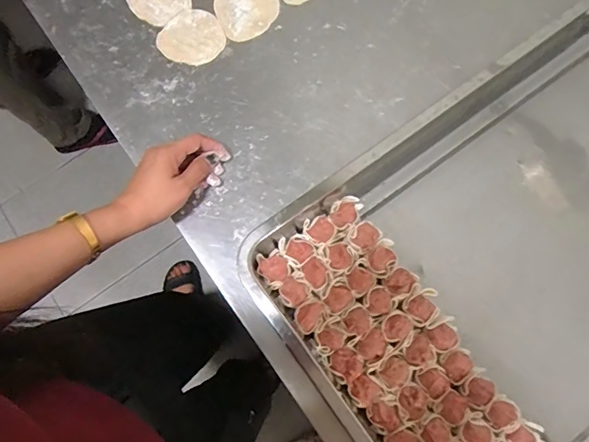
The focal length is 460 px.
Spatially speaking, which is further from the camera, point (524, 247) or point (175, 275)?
point (175, 275)

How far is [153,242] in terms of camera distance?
1.266m

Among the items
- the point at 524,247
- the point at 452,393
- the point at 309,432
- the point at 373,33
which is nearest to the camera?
the point at 452,393

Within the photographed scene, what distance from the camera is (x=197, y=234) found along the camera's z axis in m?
0.504

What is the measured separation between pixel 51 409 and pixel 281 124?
14.36 inches

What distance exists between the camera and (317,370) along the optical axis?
0.440 m

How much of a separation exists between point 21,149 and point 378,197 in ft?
3.930

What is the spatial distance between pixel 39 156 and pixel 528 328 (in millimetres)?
1325

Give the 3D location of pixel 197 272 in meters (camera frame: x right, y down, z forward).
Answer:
(-0.266, 0.141, 1.257)

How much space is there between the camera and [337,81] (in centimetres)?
54.9

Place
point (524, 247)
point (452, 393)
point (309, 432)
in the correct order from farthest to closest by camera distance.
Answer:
point (309, 432) → point (524, 247) → point (452, 393)

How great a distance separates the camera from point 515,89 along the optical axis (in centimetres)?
53.7

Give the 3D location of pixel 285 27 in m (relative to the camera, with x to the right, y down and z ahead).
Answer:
(-0.011, -0.234, 0.556)

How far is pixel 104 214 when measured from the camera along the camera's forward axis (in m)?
0.440

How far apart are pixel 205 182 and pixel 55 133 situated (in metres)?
0.988

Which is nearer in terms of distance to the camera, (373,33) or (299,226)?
(299,226)

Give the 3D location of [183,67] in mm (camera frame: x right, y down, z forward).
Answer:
(-133, -184, 546)

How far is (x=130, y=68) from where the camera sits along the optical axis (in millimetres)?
546

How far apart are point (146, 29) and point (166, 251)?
79.4 centimetres

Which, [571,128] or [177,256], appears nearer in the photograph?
[571,128]

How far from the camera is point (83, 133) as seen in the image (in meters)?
1.321

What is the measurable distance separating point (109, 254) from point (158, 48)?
832 millimetres

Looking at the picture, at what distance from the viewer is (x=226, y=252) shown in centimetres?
50.3
